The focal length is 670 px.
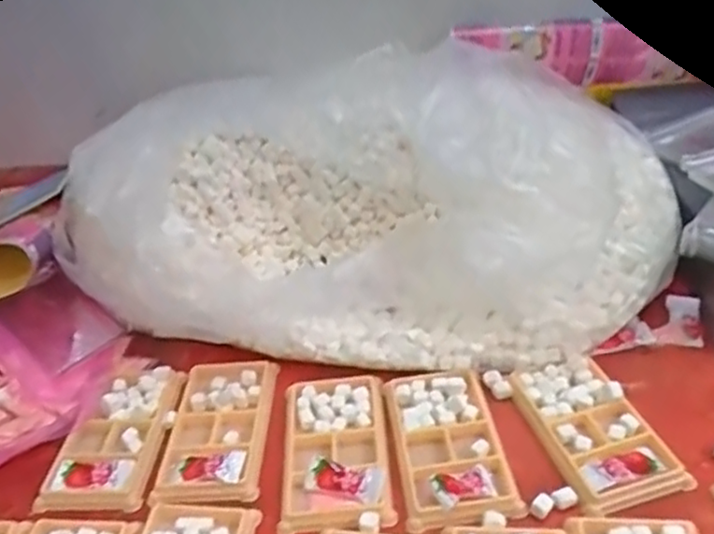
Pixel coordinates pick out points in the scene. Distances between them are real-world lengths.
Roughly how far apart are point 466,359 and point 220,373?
216mm

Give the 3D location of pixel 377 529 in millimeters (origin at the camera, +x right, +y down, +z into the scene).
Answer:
(14, 177, 450)

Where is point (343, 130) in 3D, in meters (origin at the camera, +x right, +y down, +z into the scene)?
(-0.015, -0.150, 0.733)

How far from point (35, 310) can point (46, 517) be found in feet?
0.795

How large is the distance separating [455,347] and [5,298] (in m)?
0.427

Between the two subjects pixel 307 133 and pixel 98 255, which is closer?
pixel 98 255

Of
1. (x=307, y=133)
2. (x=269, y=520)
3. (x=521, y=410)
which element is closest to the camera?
(x=269, y=520)

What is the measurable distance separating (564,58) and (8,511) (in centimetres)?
72.8

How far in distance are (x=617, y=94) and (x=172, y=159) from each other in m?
0.542

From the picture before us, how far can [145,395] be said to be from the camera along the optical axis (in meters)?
0.578

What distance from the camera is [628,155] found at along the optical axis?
2.069ft

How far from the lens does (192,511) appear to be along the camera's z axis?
473mm

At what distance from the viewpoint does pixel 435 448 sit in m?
0.511

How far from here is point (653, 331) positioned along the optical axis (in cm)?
57.4

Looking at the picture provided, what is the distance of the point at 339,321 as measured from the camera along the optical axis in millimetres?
602

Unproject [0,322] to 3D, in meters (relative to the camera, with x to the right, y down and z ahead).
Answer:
(-0.342, 0.053, 0.642)

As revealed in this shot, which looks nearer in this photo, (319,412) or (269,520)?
(269,520)

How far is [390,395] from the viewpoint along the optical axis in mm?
548

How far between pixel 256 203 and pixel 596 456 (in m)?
0.434

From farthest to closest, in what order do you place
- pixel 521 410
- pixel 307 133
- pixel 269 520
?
1. pixel 307 133
2. pixel 521 410
3. pixel 269 520

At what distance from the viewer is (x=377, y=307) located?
618 millimetres

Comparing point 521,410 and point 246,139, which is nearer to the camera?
point 521,410

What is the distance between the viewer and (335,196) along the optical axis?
2.420ft
